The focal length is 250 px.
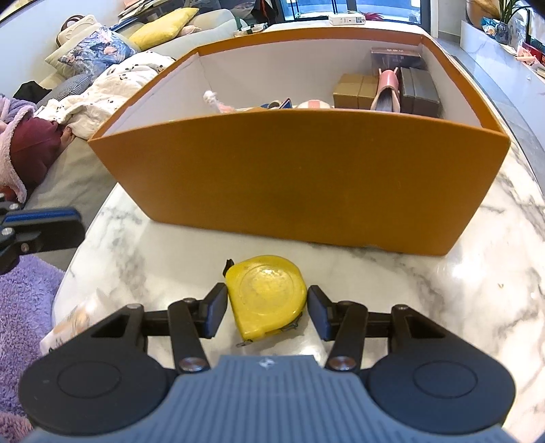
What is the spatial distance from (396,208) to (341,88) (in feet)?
0.53

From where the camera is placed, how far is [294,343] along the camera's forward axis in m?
0.17

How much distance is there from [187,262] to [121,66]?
97.6cm

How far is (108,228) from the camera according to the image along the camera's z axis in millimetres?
282

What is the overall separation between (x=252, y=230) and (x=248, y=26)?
5.676 ft

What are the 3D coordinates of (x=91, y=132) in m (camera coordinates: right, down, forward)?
(-0.539, -0.295, 0.597)

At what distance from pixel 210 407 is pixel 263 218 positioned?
0.523 ft

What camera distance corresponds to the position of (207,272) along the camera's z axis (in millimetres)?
214

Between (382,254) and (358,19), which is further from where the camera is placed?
(358,19)

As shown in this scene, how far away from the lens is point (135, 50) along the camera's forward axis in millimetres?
1033

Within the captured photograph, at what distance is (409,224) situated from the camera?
150mm

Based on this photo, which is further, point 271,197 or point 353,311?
point 271,197

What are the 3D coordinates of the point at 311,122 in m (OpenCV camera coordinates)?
(0.020, -0.051, 0.113)

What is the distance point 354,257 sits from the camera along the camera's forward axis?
0.630 feet

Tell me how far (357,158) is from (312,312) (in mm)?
83

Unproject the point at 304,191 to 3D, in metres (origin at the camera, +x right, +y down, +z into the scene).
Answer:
(0.022, -0.024, 0.155)

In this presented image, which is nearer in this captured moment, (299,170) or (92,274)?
(299,170)

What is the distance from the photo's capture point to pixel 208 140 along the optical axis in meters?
0.14

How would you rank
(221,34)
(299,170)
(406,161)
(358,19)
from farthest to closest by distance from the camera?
1. (221,34)
2. (358,19)
3. (299,170)
4. (406,161)

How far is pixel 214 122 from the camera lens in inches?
5.06

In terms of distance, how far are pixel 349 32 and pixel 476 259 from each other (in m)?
0.27

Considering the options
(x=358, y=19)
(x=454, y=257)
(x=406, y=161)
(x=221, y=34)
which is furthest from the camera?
(x=221, y=34)

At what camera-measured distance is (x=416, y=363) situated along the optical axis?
4.9 centimetres
